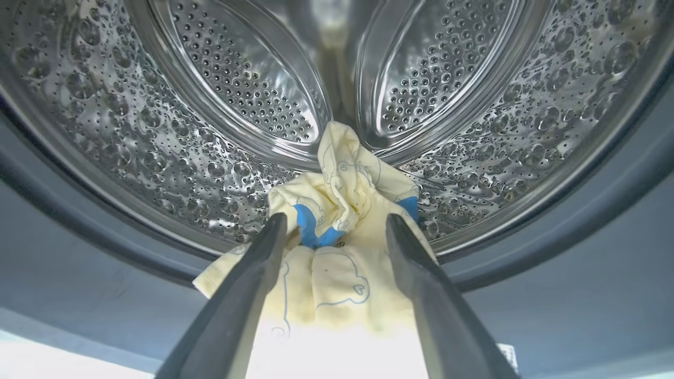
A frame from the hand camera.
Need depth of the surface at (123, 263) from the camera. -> ~6.3 in
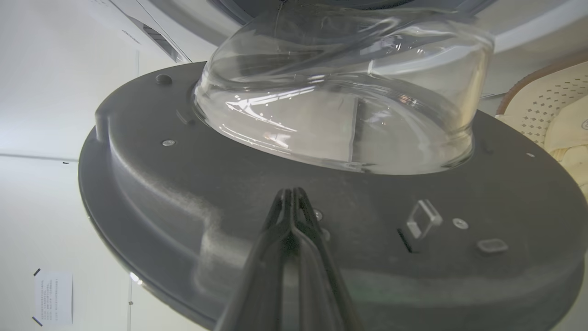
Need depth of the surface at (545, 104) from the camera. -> ~13.3 in
